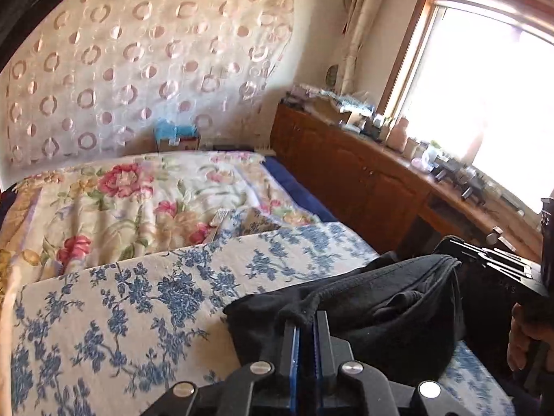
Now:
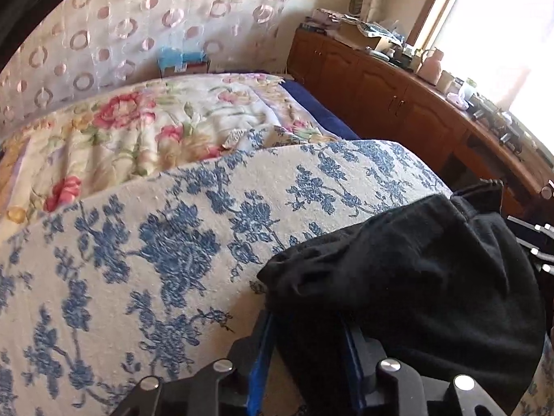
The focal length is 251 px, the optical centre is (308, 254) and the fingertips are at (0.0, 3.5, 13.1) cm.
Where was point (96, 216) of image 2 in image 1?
[129, 274]
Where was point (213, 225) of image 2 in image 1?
[201, 286]
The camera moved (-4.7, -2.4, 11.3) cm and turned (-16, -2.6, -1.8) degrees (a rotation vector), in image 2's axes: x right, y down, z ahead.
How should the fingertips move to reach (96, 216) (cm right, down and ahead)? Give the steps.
Same point in image 1: (129, 274)
Lens distortion: too large to triangulate
Estimated depth: about 12.9 cm
Right of the camera: about -15.1 cm
Down from the camera: about -2.7 cm
Offset = (right, down, depth) - fingertips = (-15.1, -2.7, 12.9) - (0.0, 3.5, 13.1) = (-15.1, -6.2, -0.2) cm
Would closing now pinch that exact spot? no
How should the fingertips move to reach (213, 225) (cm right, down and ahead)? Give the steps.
Same point in image 1: (201, 286)
Lens distortion: too large to triangulate
Estimated depth: about 15.4 cm
Right of the camera: about -6.2 cm
Down from the camera: about -1.9 cm
Offset = (right, down, depth) - fingertips = (-6.2, -1.9, 15.4) - (0.0, 3.5, 13.1) = (-6.2, -5.4, 2.3) cm
Would closing now pinch that exact spot? no
